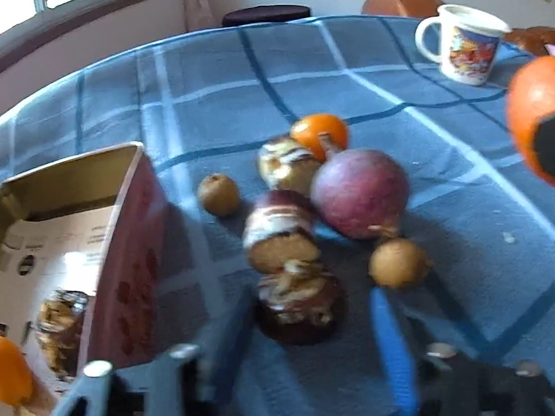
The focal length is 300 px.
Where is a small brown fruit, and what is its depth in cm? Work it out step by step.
Pixel: (218, 193)
Edge pixels: (205, 209), (233, 180)
Apparent span = √((233 − 205)² + (209 − 180)²) = 40 px
True span ≈ 2.3 cm
Depth = focal length × true span ÷ apparent span = 300 × 2.3 ÷ 40 = 17.2 cm
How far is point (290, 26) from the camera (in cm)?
32.9
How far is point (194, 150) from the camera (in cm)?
21.5
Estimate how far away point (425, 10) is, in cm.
100.6
